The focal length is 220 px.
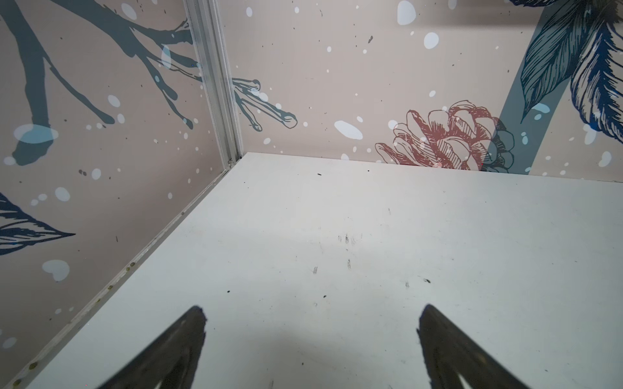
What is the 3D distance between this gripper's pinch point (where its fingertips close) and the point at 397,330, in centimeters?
14.7

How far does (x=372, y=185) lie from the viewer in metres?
0.386

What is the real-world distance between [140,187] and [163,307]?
0.621ft

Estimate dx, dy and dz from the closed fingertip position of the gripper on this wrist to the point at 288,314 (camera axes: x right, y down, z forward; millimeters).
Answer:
(-19, 61, 115)

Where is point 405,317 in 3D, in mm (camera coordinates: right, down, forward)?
(90, 113, 206)

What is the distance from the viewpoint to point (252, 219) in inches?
12.52

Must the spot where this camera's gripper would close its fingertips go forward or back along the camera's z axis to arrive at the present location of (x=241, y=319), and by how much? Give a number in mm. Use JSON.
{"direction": "forward", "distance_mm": 112}

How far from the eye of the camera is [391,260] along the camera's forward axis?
25.9 cm

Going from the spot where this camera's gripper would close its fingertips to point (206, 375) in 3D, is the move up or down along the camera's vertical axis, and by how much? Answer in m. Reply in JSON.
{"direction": "down", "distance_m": 0.086}

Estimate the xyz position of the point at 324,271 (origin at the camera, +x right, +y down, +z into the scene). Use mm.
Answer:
(16, 86, 248)

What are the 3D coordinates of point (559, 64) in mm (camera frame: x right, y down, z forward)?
(412, -193, 361)

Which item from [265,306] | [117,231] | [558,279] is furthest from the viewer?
[117,231]

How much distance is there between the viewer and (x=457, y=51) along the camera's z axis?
1.236ft

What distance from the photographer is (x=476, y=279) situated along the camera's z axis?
0.238 metres

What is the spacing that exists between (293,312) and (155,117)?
33.6 centimetres

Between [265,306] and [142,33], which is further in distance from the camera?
[142,33]

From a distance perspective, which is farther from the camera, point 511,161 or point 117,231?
point 511,161

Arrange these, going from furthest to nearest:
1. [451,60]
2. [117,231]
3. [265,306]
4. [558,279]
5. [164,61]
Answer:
[451,60]
[164,61]
[117,231]
[558,279]
[265,306]

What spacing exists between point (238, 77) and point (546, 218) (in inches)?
22.47

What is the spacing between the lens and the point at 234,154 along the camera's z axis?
50.9 cm

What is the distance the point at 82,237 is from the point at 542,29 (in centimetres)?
70.3

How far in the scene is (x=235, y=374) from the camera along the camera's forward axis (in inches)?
6.81

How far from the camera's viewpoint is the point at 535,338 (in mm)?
191

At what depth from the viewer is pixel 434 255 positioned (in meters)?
0.264

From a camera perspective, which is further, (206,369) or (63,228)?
(63,228)

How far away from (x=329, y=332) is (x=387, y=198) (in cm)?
22.0

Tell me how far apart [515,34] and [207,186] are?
0.610 metres
